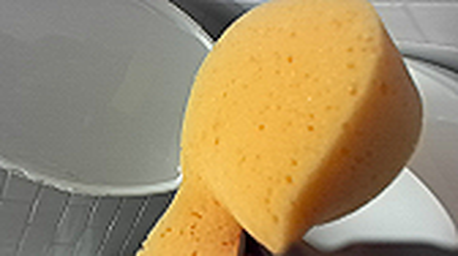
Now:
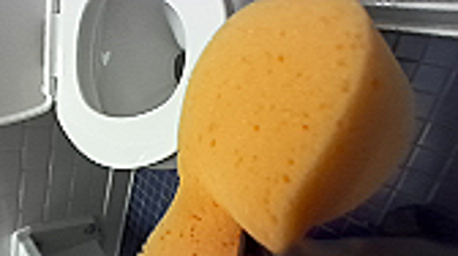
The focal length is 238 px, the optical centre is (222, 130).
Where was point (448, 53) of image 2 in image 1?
out of view
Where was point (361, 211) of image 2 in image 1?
out of view
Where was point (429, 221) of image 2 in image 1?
out of view
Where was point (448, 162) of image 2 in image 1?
out of view
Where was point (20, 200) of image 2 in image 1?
[109, 233]
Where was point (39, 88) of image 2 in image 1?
[177, 165]
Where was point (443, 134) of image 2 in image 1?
out of view
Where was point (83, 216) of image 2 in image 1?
out of view
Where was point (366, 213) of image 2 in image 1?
out of view
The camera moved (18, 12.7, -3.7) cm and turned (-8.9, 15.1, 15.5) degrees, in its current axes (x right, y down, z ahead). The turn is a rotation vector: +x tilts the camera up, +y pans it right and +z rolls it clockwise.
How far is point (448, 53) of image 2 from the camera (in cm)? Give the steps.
Match in image 1: out of view, so can't triangulate
Depth ≈ 42.5 cm
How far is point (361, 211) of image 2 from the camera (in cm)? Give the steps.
Match in image 1: out of view, so can't triangulate
Depth ≈ 52.8 cm
